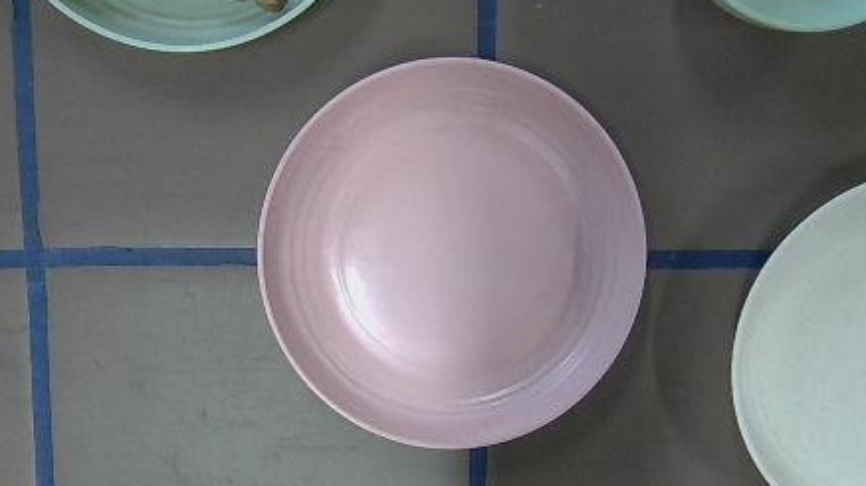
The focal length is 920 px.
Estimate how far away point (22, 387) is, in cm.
51.0
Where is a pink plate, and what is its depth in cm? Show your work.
Location: (452, 235)
Edges: (451, 58), (451, 447)
Span in pixels = 447 - 58 = 389 px
True span ≈ 20.6 cm
Distance from the camera = focal length · true span / span in pixels = 920 · 20.6 / 389 = 48.7 cm
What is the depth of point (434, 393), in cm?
51.0
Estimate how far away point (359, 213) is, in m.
0.496
